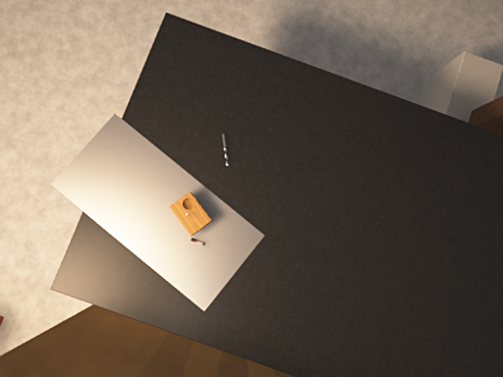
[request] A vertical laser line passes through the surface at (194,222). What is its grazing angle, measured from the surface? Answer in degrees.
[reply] 90
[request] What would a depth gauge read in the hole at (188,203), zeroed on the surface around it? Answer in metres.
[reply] 0.016
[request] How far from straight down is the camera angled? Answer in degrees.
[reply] 7
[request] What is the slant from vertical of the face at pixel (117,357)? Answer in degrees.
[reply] 0
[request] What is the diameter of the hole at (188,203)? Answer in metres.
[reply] 0.034
